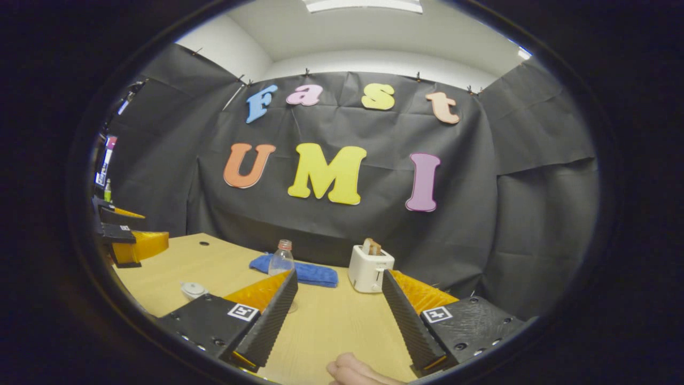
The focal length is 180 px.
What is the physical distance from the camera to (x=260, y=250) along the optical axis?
2.685ft

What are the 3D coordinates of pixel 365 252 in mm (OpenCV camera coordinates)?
(85, 249, 631)

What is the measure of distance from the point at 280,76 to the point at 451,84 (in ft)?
4.529

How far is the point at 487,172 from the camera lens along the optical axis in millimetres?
626

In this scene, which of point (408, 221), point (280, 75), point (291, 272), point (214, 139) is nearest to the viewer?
point (291, 272)

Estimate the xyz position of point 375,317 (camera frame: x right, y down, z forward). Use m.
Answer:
(0.092, 0.395, 0.369)

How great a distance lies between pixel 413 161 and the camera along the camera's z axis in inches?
29.05

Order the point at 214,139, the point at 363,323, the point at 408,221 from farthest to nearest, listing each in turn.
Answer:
the point at 214,139
the point at 408,221
the point at 363,323

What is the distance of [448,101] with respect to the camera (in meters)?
0.749

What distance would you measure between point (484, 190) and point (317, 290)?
887mm

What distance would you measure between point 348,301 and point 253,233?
64.5cm

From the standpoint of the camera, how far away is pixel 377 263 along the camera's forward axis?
52.4 cm

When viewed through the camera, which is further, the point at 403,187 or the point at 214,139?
the point at 214,139

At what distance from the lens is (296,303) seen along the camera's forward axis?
0.398m

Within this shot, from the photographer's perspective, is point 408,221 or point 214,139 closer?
point 408,221

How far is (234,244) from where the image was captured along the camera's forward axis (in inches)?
32.88

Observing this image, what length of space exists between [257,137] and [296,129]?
0.274m

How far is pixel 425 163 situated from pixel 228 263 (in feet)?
3.294

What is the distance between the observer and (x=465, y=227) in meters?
0.641

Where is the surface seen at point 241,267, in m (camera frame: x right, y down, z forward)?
(-0.418, 0.328, 0.546)

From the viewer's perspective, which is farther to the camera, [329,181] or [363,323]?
[329,181]

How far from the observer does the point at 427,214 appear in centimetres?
71.3

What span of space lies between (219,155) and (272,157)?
0.442m
